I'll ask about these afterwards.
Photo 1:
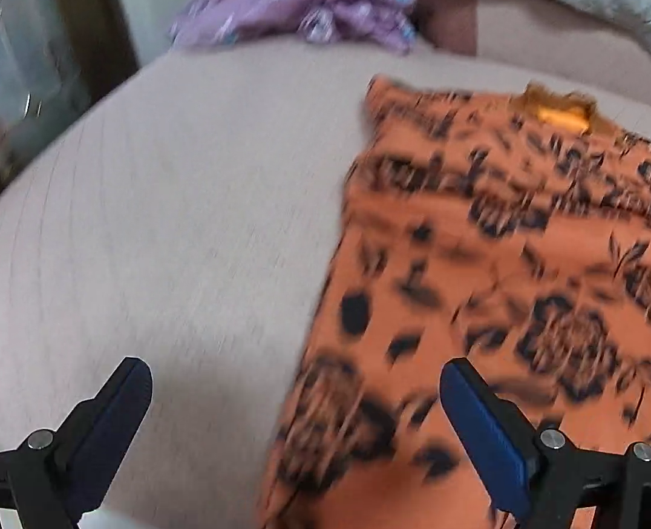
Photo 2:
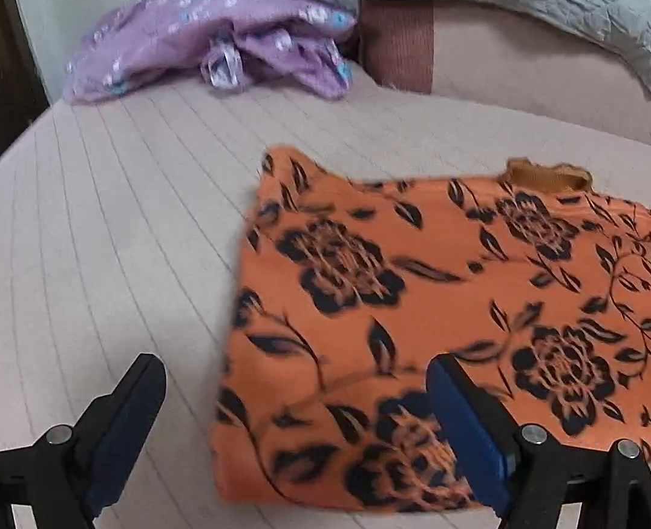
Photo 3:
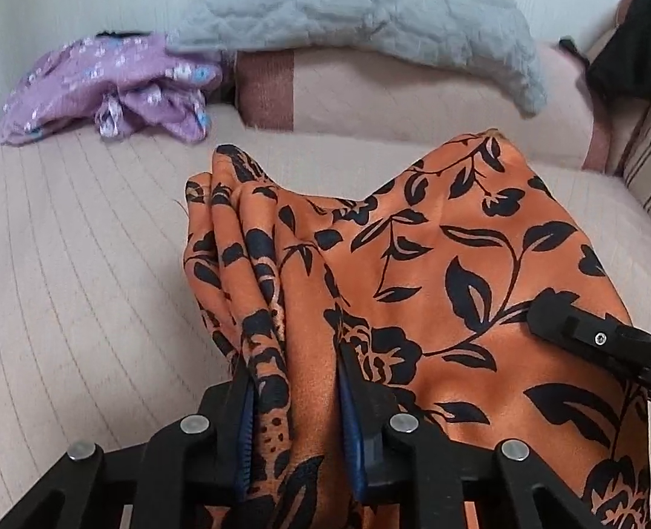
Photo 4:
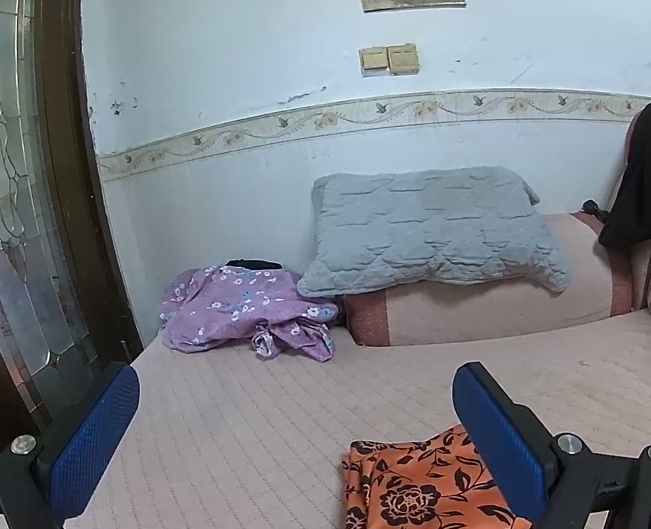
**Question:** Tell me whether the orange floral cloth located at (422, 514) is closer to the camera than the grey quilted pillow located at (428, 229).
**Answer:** yes

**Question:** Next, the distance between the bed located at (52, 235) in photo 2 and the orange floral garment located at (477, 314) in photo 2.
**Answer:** about 34.5 cm

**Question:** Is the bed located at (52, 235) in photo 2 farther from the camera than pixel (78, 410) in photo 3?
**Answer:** yes

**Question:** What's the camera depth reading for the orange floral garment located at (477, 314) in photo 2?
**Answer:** about 20.1 cm

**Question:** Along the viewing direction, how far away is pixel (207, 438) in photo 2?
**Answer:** about 17.3 cm

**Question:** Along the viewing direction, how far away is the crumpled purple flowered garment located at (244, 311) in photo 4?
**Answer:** about 85.9 cm

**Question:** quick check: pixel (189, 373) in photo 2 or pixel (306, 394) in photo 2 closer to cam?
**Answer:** pixel (306, 394) in photo 2

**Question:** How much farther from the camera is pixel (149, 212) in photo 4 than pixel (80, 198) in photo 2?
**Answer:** 93.0 cm

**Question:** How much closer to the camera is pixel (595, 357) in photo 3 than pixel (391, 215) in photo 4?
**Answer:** 75.5 cm

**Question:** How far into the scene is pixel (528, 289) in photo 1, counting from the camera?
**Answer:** about 20.4 cm

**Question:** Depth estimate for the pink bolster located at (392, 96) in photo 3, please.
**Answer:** about 56.6 cm

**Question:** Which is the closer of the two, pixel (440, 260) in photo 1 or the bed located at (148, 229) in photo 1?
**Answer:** pixel (440, 260) in photo 1

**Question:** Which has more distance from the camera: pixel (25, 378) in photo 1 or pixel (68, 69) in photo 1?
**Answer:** pixel (68, 69) in photo 1

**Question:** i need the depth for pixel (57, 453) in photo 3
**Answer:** about 18.4 cm

